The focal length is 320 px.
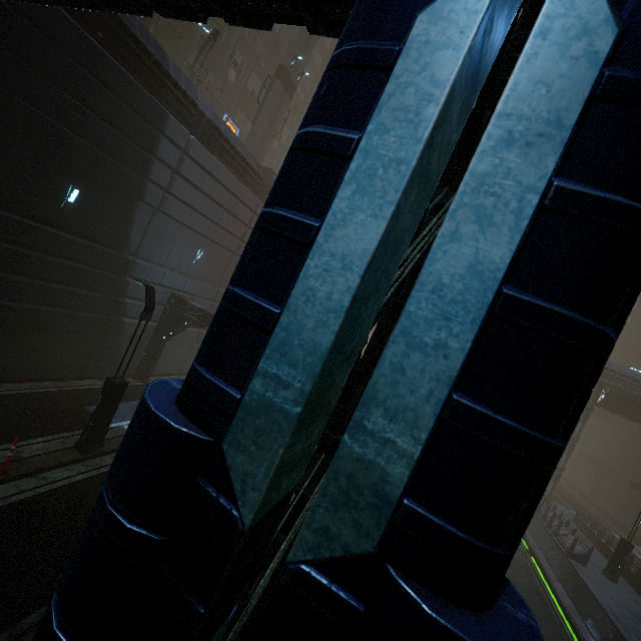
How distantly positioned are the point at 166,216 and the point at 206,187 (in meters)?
2.53

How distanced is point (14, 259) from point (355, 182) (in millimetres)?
14000

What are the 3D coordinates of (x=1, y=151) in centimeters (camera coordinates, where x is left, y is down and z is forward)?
(928, -491, 932)

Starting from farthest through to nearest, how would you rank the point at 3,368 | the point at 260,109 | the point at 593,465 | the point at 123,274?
the point at 593,465 → the point at 260,109 → the point at 123,274 → the point at 3,368

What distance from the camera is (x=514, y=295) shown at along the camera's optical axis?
2.20 ft

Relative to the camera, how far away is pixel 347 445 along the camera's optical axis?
0.73 metres

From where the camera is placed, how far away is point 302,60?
24.2m

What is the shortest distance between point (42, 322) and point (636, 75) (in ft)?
51.6

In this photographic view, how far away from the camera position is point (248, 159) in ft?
60.6

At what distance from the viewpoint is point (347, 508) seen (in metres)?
0.71

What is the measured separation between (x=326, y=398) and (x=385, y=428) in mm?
258

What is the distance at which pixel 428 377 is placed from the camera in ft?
2.29

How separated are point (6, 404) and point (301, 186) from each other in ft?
48.3

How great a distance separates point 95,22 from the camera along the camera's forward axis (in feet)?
33.5

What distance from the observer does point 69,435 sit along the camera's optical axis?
10633mm

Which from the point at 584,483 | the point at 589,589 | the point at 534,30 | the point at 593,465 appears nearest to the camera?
the point at 534,30

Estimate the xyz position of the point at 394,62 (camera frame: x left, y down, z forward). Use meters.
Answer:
(-0.19, -0.66, 0.82)

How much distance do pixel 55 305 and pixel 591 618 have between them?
27330 millimetres

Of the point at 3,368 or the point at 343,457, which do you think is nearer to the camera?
the point at 343,457

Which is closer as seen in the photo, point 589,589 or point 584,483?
point 589,589

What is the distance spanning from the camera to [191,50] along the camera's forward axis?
2319 cm

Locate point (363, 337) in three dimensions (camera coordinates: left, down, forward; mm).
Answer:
(-138, 53, 1036)

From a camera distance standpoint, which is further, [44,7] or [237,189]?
[237,189]
